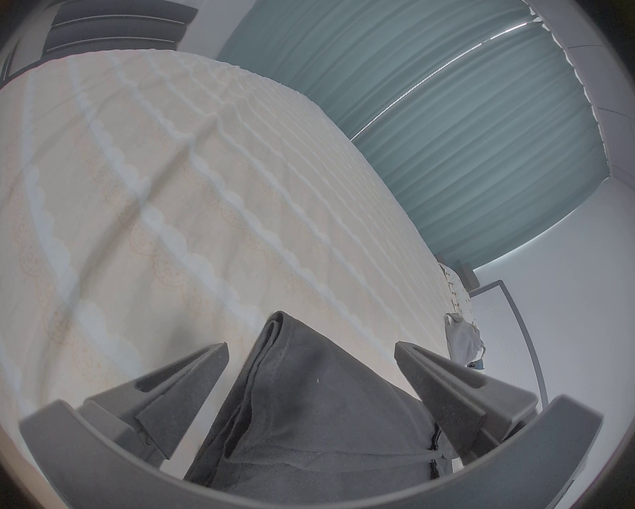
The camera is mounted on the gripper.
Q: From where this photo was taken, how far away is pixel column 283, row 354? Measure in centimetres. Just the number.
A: 12.5
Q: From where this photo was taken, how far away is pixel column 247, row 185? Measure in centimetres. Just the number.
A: 18.9
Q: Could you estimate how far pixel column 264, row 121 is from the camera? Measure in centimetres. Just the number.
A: 29.9
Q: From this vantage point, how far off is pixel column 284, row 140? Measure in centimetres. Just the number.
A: 31.8
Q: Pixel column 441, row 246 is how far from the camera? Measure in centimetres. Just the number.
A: 154.8
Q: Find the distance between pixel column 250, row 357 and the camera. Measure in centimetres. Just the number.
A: 11.3
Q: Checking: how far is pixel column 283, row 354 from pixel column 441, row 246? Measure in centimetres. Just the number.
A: 188.0
